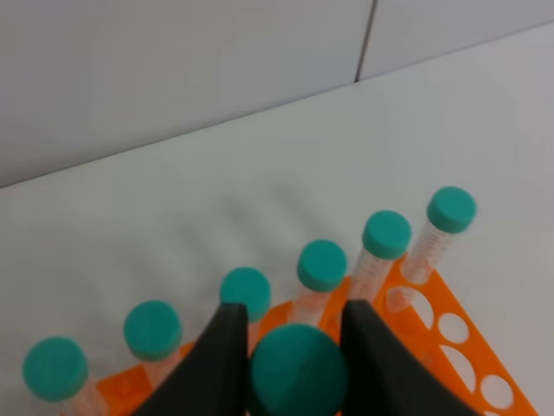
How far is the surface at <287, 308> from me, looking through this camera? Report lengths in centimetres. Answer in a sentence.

The estimated depth of the surface at <287, 308> from the camera is 27.9 centimetres.

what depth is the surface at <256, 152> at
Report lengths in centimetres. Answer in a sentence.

In this image, the depth of the surface at <256, 152> is roughly 40.9 centimetres.

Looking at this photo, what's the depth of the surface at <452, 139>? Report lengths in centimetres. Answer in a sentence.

Along the camera's viewing axis, the surface at <452, 139> is 43.6 centimetres out.

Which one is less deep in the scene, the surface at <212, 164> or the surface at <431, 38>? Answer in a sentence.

Between the surface at <212, 164> and the surface at <431, 38>, the one that comes first in depth is the surface at <212, 164>.

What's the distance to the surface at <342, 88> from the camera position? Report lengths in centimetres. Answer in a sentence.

Relative to the camera, the surface at <342, 88> sits at a depth of 46.7 centimetres.

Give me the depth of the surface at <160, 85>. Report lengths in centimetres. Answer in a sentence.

Measured from the camera, the surface at <160, 85> is 37.3 centimetres away.

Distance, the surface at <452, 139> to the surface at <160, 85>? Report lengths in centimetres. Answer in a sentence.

The direct distance between the surface at <452, 139> and the surface at <160, 85> works out to 23.7 centimetres.

